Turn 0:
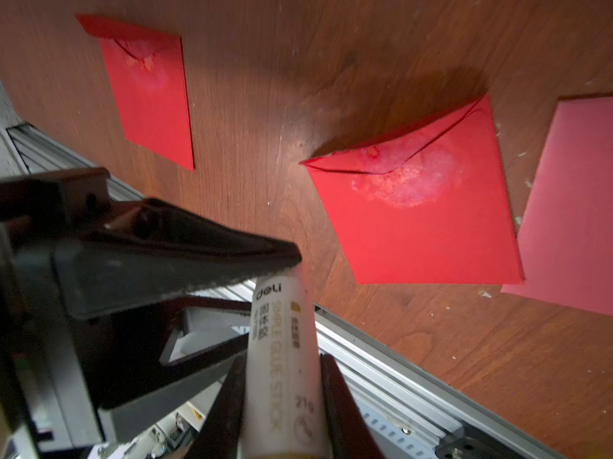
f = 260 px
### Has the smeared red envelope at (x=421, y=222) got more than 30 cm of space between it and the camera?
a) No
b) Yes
a

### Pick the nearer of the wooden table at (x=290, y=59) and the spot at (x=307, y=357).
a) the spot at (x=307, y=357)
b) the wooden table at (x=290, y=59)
a

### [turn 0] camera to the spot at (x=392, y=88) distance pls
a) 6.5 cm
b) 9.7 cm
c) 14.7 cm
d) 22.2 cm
c

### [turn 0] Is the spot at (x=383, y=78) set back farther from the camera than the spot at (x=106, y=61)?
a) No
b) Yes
a

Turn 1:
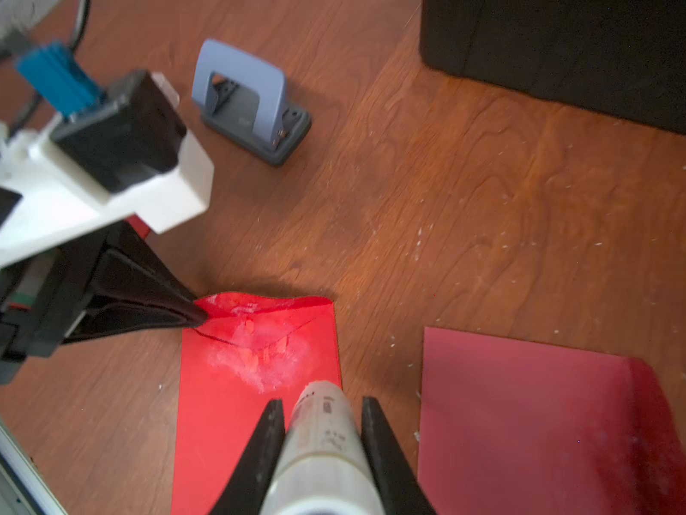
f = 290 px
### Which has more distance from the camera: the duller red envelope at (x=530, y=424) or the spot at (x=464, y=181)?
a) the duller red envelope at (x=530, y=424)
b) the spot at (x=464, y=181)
b

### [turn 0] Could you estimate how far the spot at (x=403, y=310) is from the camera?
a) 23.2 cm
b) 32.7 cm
a

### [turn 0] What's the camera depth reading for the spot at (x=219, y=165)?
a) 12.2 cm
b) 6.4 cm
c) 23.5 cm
c

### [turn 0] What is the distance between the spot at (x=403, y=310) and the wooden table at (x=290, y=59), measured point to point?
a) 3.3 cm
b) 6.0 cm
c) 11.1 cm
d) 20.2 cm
d

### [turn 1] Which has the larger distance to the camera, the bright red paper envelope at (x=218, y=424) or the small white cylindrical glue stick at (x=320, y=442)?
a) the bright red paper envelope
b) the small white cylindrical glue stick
a

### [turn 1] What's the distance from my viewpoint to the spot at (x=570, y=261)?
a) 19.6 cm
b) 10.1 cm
a

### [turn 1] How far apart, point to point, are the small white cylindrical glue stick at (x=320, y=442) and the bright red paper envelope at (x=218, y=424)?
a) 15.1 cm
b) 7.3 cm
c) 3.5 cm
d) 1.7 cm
a

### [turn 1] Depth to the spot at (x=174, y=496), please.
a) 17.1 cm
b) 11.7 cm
a

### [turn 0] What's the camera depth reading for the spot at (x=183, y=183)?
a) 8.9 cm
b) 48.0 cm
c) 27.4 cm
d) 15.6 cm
c

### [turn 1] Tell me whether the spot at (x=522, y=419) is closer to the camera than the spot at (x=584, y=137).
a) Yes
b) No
a

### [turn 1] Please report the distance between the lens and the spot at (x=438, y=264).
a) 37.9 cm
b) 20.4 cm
b

